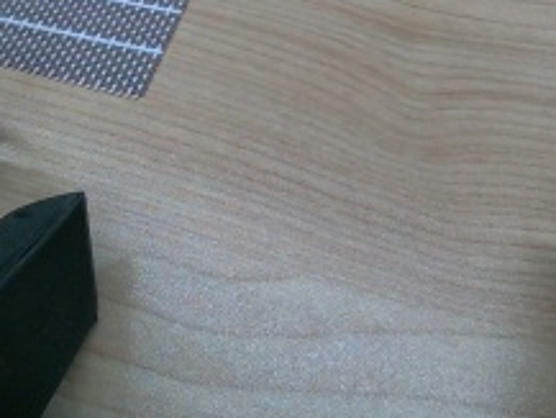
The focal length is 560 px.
I'm wondering how far the surface at (552, 21) is from the surface at (511, 78). Give it in m. Digits only.
Answer: 0.021
Quick check: how far is the surface at (406, 203) from the surface at (249, 414) (m)? Digits only.
Answer: 0.049
What's the range from the camera to the surface at (57, 239) (m)? Digits only.
Answer: 0.076
Find how much deeper the surface at (552, 21) is than the surface at (249, 414) in this image. Give it in m. Digits only.
Answer: 0.035
